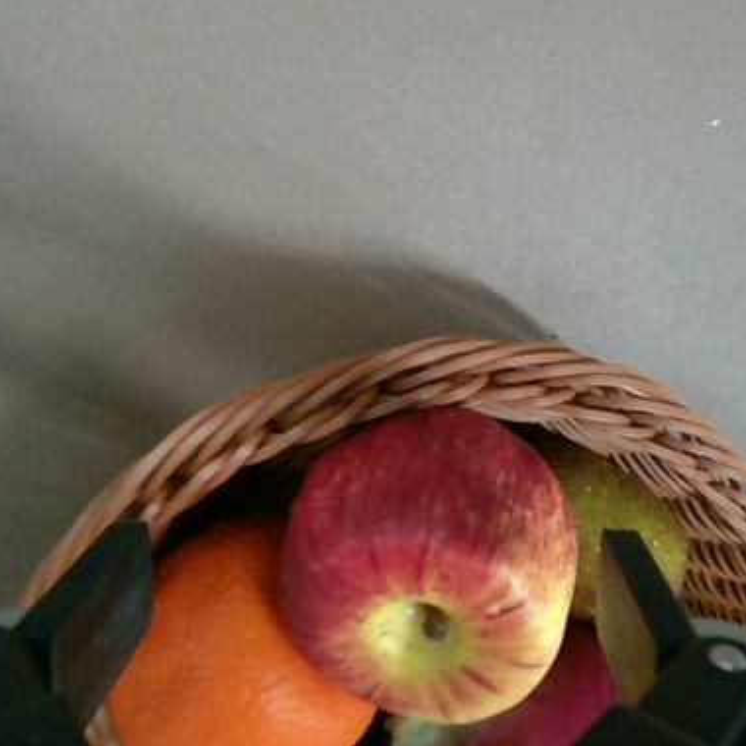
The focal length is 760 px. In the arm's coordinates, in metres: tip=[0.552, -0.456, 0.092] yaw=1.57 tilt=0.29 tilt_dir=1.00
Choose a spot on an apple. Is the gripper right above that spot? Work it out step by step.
Apple: pixel (428, 546)
Going straight down, the gripper lands at: (376, 573)
Error right in the picture ≈ 0.011 m
Error up in the picture ≈ 0.008 m
Picture right, in the arm's axes = (cos(yaw), sin(yaw)) = (cos(1.57), sin(1.57)) = (0.001, 1.000)
Picture up, in the arm's axes = (-sin(yaw), cos(yaw)) = (-1.000, 0.001)
Move = error right * picture right + error up * picture up = 0.011 * (0.001, 1.000) + 0.008 * (-1.000, 0.001) = (-0.008, 0.011) m
Goal = tip + move = (0.552, -0.456) + (-0.008, 0.011) = (0.544, -0.445) m
Distance to move = sqrt((-0.008)^2 + 0.011^2) = 0.014 m
Lined up (within 0.02 m)? 0.014 < 0.02, so yes
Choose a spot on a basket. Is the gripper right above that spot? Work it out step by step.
Basket: pixel (236, 454)
Going straight down, the gripper lands at: (376, 573)
Error right in the picture ≈ -0.028 m
Error up in the picture ≈ 0.017 m
Picture right, in the arm's axes = (cos(yaw), sin(yaw)) = (cos(1.57), sin(1.57)) = (0.001, 1.000)
Picture up, in the arm's axes = (-sin(yaw), cos(yaw)) = (-1.000, 0.001)
Move = error right * picture right + error up * picture up = -0.028 * (0.001, 1.000) + 0.017 * (-1.000, 0.001) = (-0.017, -0.028) m
Goal = tip + move = (0.552, -0.456) + (-0.017, -0.028) = (0.535, -0.484) m
Distance to move = sqrt((-0.017)^2 + (-0.028)^2) = 0.033 m
Lined up (within 0.02 m)? 0.033 >= 0.02, so no
